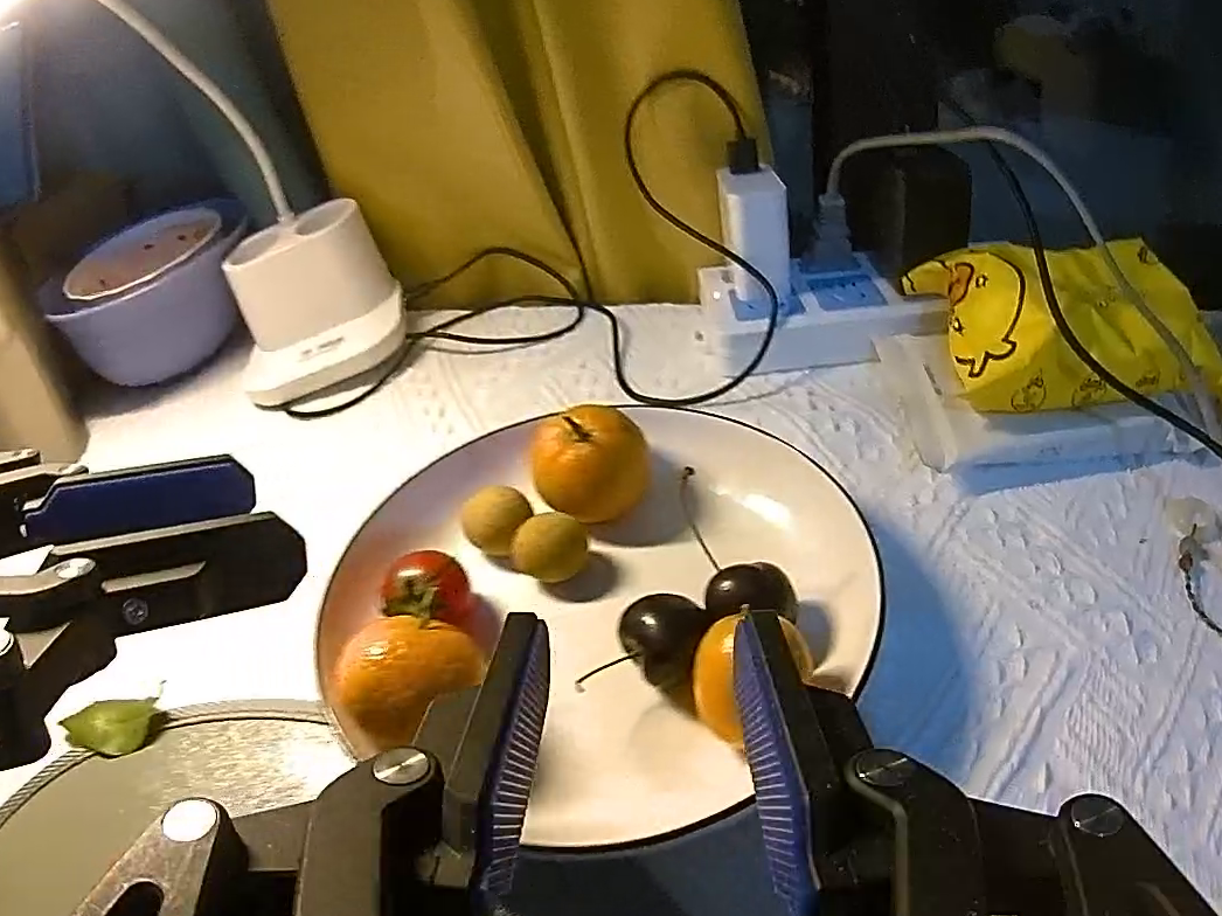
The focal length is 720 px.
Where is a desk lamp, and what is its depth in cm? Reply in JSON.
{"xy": [314, 292], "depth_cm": 37.5}
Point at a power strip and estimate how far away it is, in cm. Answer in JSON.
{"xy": [834, 313], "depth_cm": 32.4}
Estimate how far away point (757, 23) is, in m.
0.343
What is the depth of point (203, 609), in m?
0.114
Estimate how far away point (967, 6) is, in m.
0.342
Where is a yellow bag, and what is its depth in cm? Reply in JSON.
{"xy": [1009, 356], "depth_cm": 24.8}
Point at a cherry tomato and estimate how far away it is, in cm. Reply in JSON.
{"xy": [425, 583], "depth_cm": 21.1}
